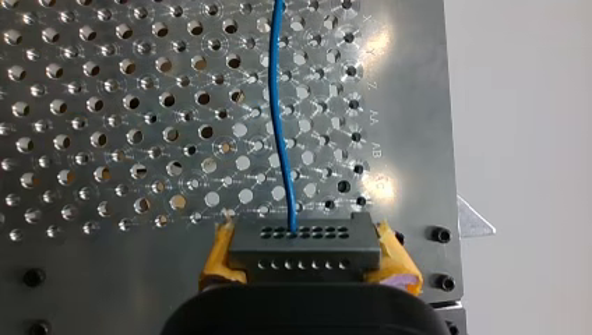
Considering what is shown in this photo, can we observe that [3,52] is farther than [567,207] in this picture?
No

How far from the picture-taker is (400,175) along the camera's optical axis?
263 millimetres

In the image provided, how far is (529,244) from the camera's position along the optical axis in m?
0.294

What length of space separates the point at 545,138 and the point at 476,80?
0.065m

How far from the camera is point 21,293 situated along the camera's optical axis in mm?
240

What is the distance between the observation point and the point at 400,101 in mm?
261

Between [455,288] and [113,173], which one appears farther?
[455,288]

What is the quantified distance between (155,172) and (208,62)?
0.072 m

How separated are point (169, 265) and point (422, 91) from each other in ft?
0.613

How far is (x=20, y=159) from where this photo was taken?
237mm

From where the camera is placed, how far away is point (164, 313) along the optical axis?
24.9 centimetres

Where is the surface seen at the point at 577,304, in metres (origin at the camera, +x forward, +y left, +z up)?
(0.301, -0.200, -0.090)

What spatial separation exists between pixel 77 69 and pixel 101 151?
48 mm

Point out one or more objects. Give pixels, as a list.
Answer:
- blue cable (277,117)
- dark grey connector (305,244)

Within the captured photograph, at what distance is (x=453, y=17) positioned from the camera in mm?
282

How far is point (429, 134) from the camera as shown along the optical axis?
10.39 inches

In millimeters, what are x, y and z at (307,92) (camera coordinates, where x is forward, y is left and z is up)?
(254, -6, 52)

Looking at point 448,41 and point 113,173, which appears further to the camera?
point 448,41
